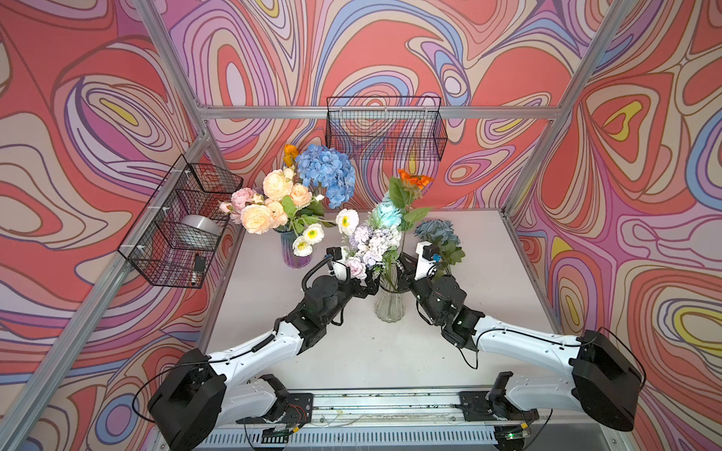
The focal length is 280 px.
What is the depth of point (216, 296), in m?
1.016
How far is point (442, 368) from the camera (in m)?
0.829
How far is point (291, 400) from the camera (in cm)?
75.5
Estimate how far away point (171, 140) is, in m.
0.812
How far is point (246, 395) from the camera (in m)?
0.555
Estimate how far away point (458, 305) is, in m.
0.564
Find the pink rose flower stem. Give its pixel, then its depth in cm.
(238, 197), 70.7 cm
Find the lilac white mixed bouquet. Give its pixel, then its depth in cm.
(372, 245), 63.9 cm
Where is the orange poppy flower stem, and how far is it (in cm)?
(290, 151), 81.2 cm
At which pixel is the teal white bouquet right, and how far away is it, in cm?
(442, 233), 101.4 cm
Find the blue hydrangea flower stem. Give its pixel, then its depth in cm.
(329, 168), 71.8 cm
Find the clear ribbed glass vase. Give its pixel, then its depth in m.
(390, 306), 0.866 m
